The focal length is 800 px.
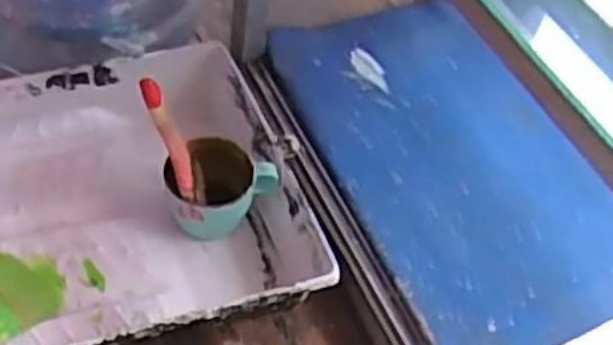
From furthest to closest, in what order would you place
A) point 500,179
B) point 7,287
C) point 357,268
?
point 500,179
point 357,268
point 7,287

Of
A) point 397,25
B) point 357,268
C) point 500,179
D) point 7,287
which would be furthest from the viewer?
point 397,25

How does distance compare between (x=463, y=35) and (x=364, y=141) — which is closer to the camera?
(x=364, y=141)

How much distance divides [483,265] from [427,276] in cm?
5.3

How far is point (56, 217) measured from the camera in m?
0.690

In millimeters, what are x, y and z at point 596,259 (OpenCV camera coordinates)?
(249, 75, 728)

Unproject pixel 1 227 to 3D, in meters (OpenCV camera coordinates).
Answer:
(-0.266, 0.048, 0.676)

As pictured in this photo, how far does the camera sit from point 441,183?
2.527 feet

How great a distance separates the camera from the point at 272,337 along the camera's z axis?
0.676 m

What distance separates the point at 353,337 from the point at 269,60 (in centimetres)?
29.9

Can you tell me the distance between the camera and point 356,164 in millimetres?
760

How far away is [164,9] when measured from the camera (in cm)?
77.5

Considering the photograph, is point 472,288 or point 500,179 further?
point 500,179

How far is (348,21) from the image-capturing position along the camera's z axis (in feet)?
2.873

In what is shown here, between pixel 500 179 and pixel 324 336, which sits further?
pixel 500 179

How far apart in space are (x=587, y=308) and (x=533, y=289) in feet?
0.142

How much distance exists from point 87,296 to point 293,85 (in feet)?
0.992

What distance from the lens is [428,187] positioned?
0.763 m

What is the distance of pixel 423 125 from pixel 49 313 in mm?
408

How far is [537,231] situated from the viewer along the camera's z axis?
0.744m

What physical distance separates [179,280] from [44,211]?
0.140m

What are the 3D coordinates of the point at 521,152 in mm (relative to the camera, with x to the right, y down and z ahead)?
(203, -19, 793)

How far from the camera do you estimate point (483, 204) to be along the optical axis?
76.0cm
